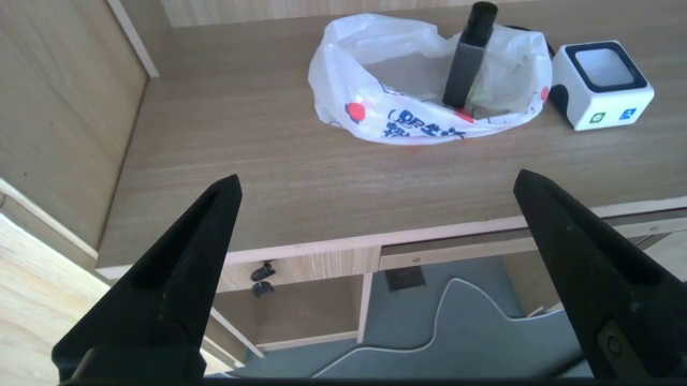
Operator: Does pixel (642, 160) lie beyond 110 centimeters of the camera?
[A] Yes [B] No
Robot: B
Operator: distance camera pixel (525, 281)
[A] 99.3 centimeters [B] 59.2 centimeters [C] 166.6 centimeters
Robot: A
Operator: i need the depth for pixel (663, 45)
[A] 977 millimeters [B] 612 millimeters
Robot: B
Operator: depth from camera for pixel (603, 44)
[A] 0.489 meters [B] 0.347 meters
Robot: A
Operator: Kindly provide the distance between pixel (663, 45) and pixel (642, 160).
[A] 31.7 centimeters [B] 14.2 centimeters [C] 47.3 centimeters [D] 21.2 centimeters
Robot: A
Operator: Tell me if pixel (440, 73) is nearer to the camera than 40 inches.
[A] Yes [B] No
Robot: A
